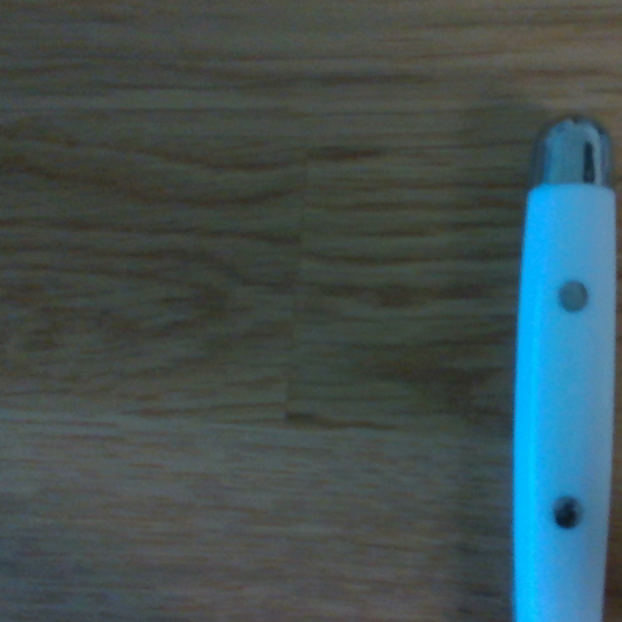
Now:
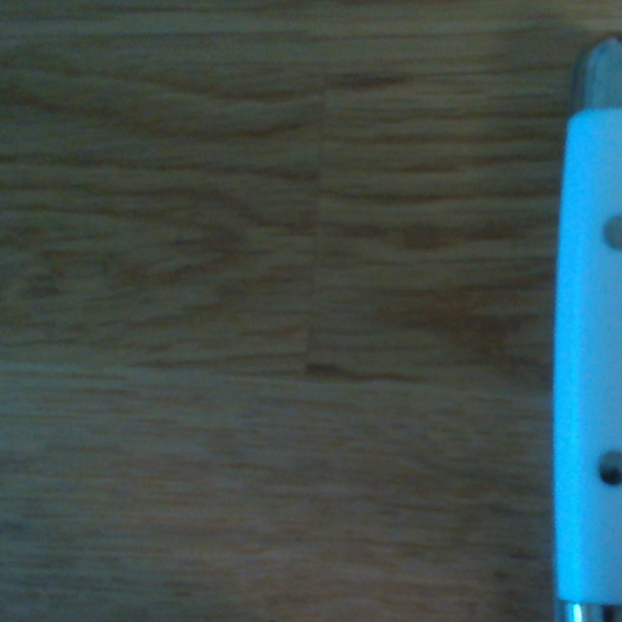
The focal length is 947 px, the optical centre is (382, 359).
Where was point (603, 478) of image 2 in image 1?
[558, 522]
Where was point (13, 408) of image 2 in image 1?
[11, 452]
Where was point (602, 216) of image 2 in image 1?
[557, 281]
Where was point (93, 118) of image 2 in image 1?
[91, 184]
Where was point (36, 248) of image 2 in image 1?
[36, 303]
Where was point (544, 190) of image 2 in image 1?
[508, 254]
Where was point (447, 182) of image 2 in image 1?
[417, 245]
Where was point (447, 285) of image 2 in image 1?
[417, 340]
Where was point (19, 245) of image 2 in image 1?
[20, 300]
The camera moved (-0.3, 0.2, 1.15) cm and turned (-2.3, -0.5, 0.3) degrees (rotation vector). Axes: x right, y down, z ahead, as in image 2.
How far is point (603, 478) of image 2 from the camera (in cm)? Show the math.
Match in image 1: (558, 522)
Lens distortion: small
Without the rotation = (558, 522) rotated by (2.3, 0.5, -0.3) degrees = (566, 482)
Parallax in x = 566 − 603 = -37 px
Pixels from centre = 566 − 382 = 184 px
Depth = (focal length × move right − pixels from centre × move ahead) / parallax = (947 × (-0.3) − 184 × 1.15) / (-37) = (-284.1 − 211.6) / (-37) = -495.7 / (-37) = 13.4 cm
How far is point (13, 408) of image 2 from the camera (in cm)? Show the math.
Match in image 1: (11, 452)
Lens distortion: small
Without the rotation = (11, 452) rotated by (2.3, 0.5, -0.3) degrees = (22, 415)
Parallax in x = 22 − 13 = 9 px, too small to triangulate
Depth ≈ 14.6 cm
